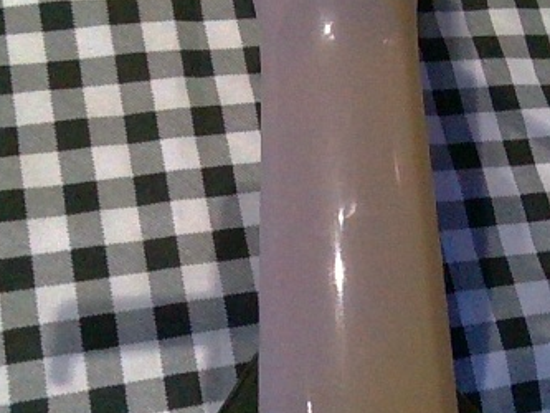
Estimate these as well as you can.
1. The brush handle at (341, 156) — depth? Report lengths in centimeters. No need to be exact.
About 8 centimeters.
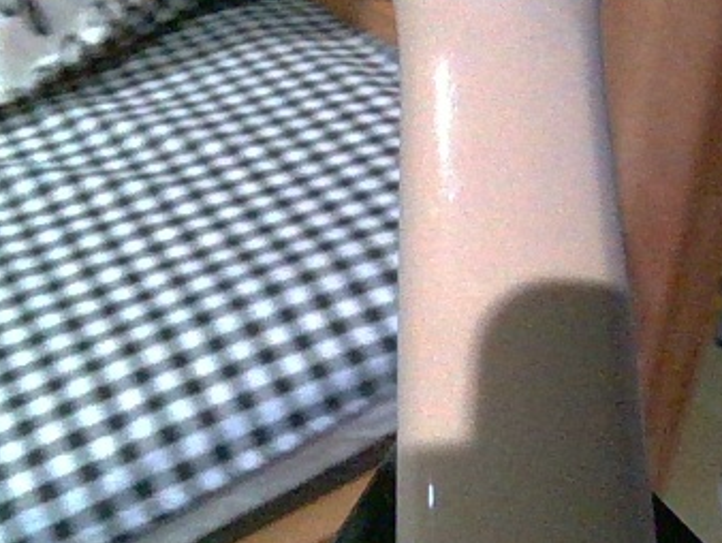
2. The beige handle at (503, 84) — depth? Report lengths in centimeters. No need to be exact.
About 9 centimeters.
